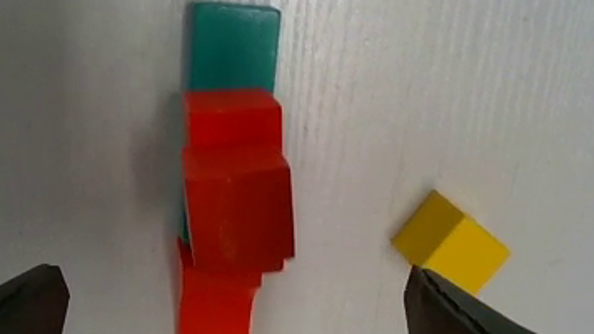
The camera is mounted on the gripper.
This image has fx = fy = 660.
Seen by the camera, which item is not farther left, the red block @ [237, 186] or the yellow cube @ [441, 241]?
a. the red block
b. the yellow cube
b.
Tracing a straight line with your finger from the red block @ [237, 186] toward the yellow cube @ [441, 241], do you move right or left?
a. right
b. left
a.
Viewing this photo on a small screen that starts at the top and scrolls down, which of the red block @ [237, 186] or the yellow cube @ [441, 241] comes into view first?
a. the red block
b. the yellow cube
a.
